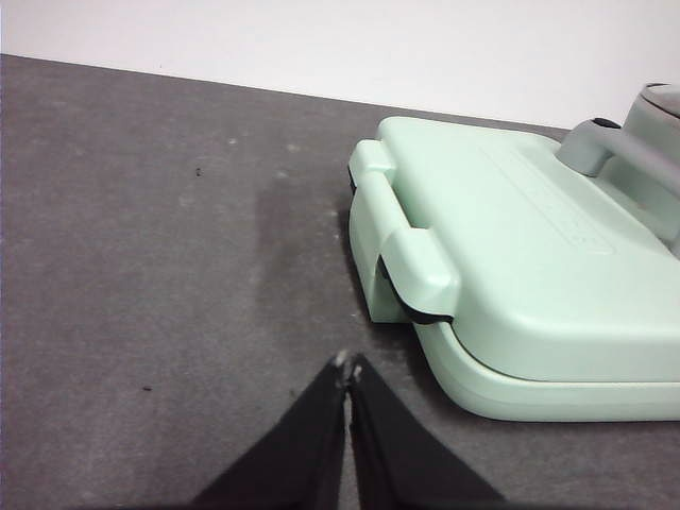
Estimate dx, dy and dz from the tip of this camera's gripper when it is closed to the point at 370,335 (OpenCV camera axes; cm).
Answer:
(1.3, 2.1, 18.1)

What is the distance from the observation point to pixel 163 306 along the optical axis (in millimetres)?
292

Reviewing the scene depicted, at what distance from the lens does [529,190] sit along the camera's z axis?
31.1 centimetres

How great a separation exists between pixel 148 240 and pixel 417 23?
0.502 metres

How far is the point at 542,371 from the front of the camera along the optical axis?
0.693 feet

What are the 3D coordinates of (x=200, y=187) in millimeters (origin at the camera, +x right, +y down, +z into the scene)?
(-127, -59, 417)

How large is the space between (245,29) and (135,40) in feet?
0.456

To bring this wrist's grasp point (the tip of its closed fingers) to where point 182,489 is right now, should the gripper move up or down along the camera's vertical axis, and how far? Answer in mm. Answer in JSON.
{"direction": "down", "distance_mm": 70}

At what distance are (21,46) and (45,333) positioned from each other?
50.9 cm

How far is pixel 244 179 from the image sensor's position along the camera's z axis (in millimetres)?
444

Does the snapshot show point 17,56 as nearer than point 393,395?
No

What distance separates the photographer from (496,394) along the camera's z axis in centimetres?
22.0

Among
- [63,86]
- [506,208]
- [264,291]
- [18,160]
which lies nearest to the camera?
[506,208]

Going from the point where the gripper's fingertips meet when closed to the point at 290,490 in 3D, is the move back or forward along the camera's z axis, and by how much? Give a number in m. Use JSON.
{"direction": "back", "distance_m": 0.054}

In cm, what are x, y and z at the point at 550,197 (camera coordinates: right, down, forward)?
(12.9, -3.7, 30.9)

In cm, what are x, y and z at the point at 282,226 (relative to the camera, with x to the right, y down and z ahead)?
(-5.3, -2.3, 38.9)

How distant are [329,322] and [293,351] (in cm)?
3.5

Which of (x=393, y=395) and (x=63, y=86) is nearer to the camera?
(x=393, y=395)

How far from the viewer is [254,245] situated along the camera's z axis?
360 millimetres

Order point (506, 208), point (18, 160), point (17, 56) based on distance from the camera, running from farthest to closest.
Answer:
point (17, 56)
point (18, 160)
point (506, 208)

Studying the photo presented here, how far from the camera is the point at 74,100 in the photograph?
52.3 cm

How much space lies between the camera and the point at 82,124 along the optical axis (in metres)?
0.478

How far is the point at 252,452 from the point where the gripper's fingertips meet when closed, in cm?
4.7

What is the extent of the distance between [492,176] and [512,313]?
5.52 inches

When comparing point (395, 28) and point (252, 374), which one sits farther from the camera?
point (395, 28)

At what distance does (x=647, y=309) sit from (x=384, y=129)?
220 mm

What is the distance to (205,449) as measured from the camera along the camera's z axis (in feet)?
0.730
